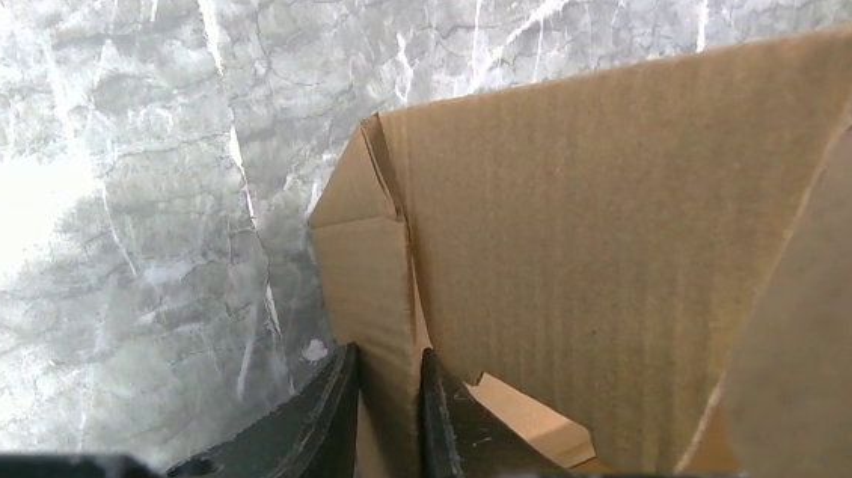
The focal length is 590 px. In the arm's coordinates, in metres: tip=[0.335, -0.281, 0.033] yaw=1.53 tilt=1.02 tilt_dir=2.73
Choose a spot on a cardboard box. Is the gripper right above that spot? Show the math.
Cardboard box: pixel (581, 234)
Spot straight below the gripper: (360, 355)
Gap right in the image ≈ 0.005 m
Gap up in the image ≈ 0.025 m
Image right, in the arm's axes = (cos(yaw), sin(yaw)) = (cos(1.53), sin(1.53)) = (0.041, 0.999)
Image up, in the arm's axes = (-sin(yaw), cos(yaw)) = (-0.999, 0.041)
Move = gap right × image right + gap up × image up = 0.005 × (0.041, 0.999) + 0.025 × (-0.999, 0.041) = (-0.025, 0.006) m
Target = tip + move = (0.335, -0.281) + (-0.025, 0.006) = (0.310, -0.275) m
Distance to move = √((-0.025)² + 0.006²) = 0.026 m
Lined up (within 0.02 m)? 0.026 ≥ 0.02, so no
